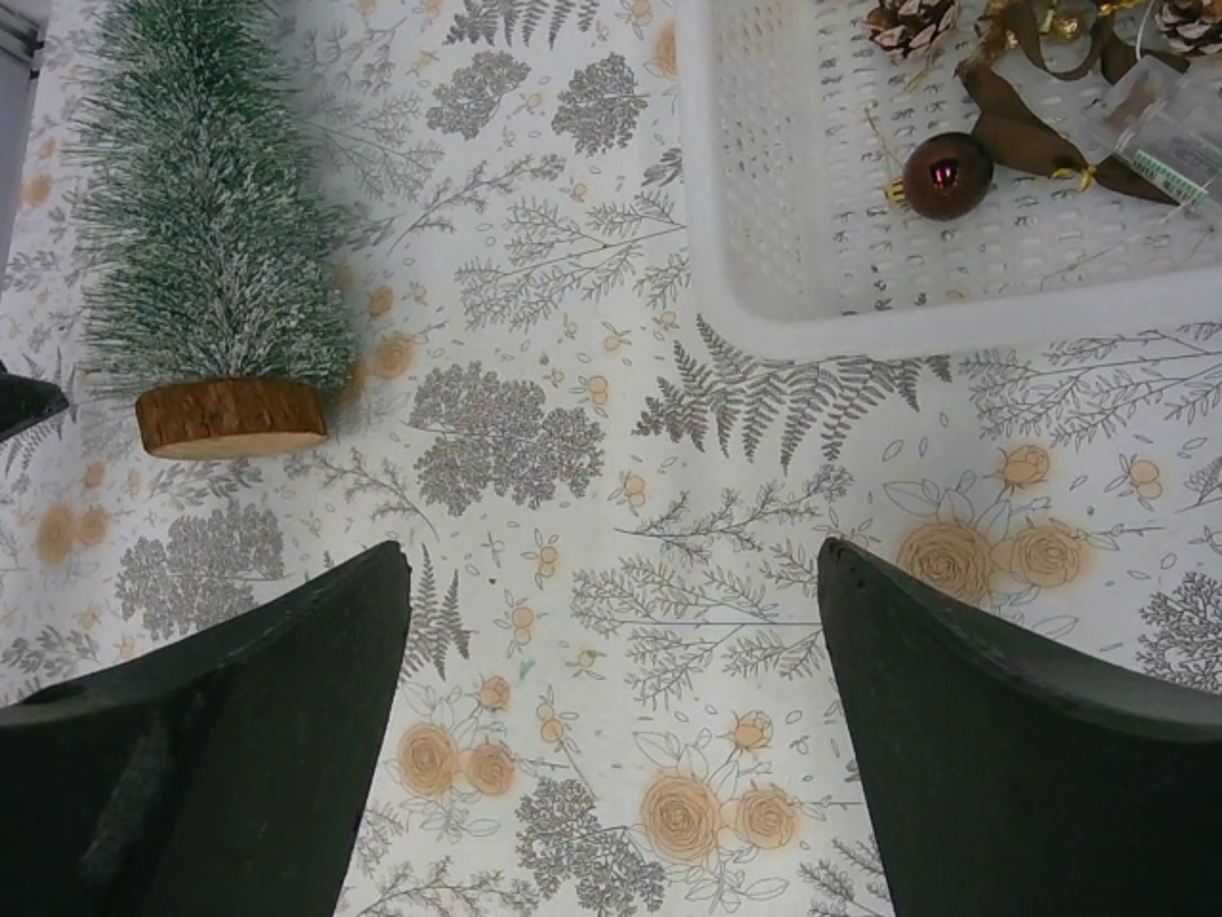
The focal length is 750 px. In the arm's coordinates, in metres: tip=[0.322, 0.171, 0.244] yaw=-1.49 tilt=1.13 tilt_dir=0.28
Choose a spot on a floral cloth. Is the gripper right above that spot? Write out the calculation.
Floral cloth: at (613, 491)
Spot straight below the gripper: (803, 601)
Offset right in the image ≈ -0.094 m
Offset up in the image ≈ 0.060 m
Image right, in the arm's axes = (cos(yaw), sin(yaw)) = (cos(-1.49), sin(-1.49)) = (0.081, -0.997)
Image up, in the arm's axes = (-sin(yaw), cos(yaw)) = (0.997, 0.081)
Move = offset right × image right + offset up × image up = -0.094 × (0.081, -0.997) + 0.060 × (0.997, 0.081) = (0.052, 0.099) m
Target = tip + move = (0.322, 0.171) + (0.052, 0.099) = (0.374, 0.270) m
Length of the move = √(0.052² + 0.099²) = 0.112 m
Lined up (within 0.02 m)? 0.112 ≥ 0.02, so no
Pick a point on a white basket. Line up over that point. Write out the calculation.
White basket: at (808, 266)
Spot straight below the gripper: (803, 601)
Offset right in the image ≈ 0.015 m
Offset up in the image ≈ 0.162 m
Image right, in the arm's axes = (cos(yaw), sin(yaw)) = (cos(-1.49), sin(-1.49)) = (0.081, -0.997)
Image up, in the arm's axes = (-sin(yaw), cos(yaw)) = (0.997, 0.081)
Move = offset right × image right + offset up × image up = 0.015 × (0.081, -0.997) + 0.162 × (0.997, 0.081) = (0.163, -0.002) m
Target = tip + move = (0.322, 0.171) + (0.163, -0.002) = (0.485, 0.169) m
Length of the move = √(0.163² + (-0.002)²) = 0.163 m
Lined up already (within 0.02 m)? 0.163 ≥ 0.02, so no
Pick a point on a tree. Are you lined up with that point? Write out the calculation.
Tree: at (205, 234)
Spot straight below the gripper: (803, 601)
Offset right in the image ≈ -0.289 m
Offset up in the image ≈ 0.200 m
Image right, in the arm's axes = (cos(yaw), sin(yaw)) = (cos(-1.49), sin(-1.49)) = (0.081, -0.997)
Image up, in the arm's axes = (-sin(yaw), cos(yaw)) = (0.997, 0.081)
Move = offset right × image right + offset up × image up = -0.289 × (0.081, -0.997) + 0.200 × (0.997, 0.081) = (0.176, 0.304) m
Target = tip + move = (0.322, 0.171) + (0.176, 0.304) = (0.498, 0.475) m
Length of the move = √(0.176² + 0.304²) = 0.351 m
Lined up (within 0.02 m)? 0.351 ≥ 0.02, so no
